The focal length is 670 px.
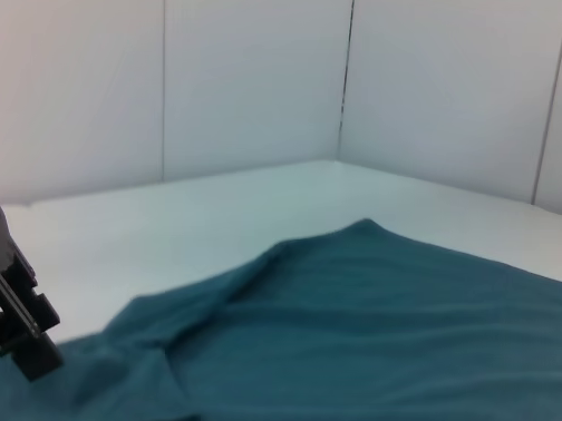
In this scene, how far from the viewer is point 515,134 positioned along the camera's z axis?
1.01 meters

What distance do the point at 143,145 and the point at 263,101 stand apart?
0.24 meters

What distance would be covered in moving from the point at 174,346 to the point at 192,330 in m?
0.03

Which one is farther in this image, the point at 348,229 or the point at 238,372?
the point at 348,229

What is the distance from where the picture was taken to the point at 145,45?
94.0cm

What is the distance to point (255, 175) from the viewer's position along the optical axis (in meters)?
1.09

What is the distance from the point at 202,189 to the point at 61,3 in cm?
30.0

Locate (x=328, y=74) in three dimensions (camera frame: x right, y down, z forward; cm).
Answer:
(8.4, -24.3, 121.0)

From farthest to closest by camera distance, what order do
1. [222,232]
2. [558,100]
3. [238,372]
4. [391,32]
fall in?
[391,32] → [558,100] → [222,232] → [238,372]

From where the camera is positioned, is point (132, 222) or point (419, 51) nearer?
point (132, 222)

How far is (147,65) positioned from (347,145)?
443 mm

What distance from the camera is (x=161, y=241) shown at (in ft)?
2.38

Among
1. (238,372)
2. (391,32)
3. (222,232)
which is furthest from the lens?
(391,32)

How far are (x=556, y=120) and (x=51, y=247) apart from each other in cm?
70.1

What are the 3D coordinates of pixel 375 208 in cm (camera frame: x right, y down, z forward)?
(12.9, -0.2, 92.4)

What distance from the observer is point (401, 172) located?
116.8 centimetres

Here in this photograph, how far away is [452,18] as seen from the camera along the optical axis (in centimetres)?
106.4

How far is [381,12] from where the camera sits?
116.1cm

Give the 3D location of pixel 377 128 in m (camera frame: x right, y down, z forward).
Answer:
(0.170, -0.145, 1.199)

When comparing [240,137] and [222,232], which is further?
[240,137]

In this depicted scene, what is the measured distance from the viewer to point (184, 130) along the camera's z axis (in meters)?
1.02

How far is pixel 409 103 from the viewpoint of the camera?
1142mm

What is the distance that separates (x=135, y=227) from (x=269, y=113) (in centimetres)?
44.1
